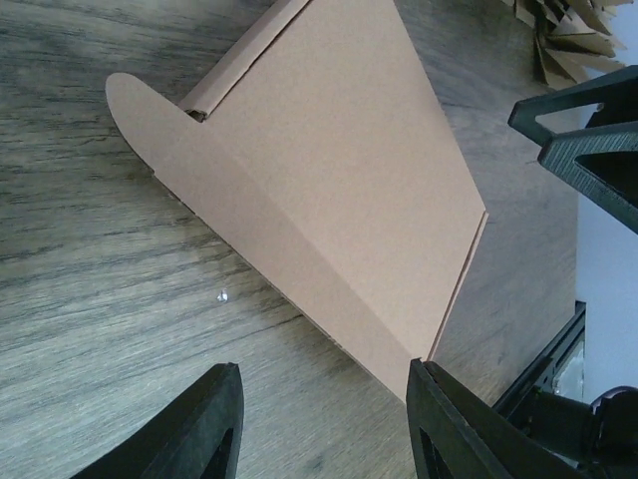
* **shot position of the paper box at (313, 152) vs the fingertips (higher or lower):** higher
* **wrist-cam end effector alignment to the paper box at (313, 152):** 5 millimeters to the left and 37 millimeters up
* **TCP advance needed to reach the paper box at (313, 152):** 94 millimeters
